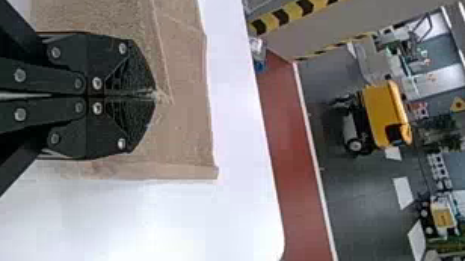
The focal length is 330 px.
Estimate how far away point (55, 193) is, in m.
0.250
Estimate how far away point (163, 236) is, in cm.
32.0
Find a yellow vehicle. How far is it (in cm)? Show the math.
Location: (376, 128)
Opposite edges: (365, 87), (381, 149)
Size in the image = sqrt((381 - 365)^2 + (149 - 87)^2) = 64 px
Real size ≈ 75.2 cm
Depth = focal length * real size / size in the image = 330 * 75.2 / 64 = 387.8 cm
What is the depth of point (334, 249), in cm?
277.4
